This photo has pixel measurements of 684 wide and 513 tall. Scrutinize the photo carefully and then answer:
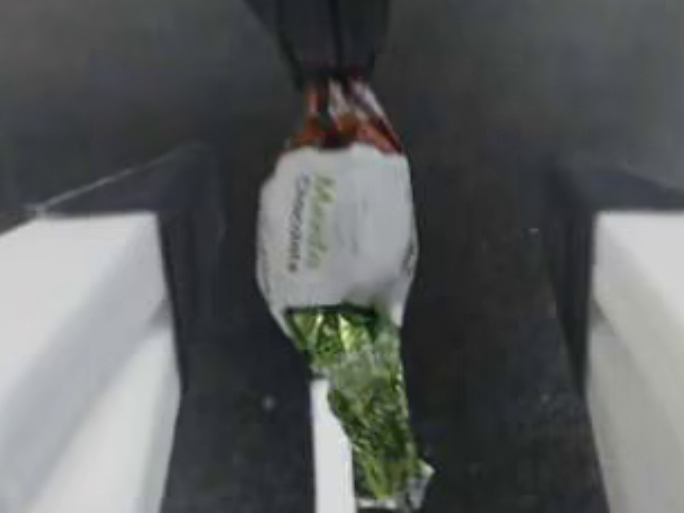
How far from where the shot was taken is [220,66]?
420 mm

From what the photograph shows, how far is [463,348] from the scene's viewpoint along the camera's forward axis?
1.223ft

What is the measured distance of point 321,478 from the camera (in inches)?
14.07

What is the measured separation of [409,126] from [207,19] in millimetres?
72

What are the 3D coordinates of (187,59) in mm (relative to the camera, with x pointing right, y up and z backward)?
(-46, 58, -422)

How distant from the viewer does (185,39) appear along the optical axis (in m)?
0.426

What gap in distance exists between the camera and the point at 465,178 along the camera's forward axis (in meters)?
0.398

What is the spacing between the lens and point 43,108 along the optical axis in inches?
16.35

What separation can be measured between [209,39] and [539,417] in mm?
152

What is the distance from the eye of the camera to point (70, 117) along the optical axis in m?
0.414

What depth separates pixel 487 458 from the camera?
1.175 feet

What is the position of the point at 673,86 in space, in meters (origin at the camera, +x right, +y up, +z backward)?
(0.096, 0.049, -0.410)

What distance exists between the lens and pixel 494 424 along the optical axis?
36.2 cm

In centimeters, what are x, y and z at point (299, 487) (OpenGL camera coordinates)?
(-1.0, -5.7, -35.7)

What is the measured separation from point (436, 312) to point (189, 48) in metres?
0.114

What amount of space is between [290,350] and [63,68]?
116 mm
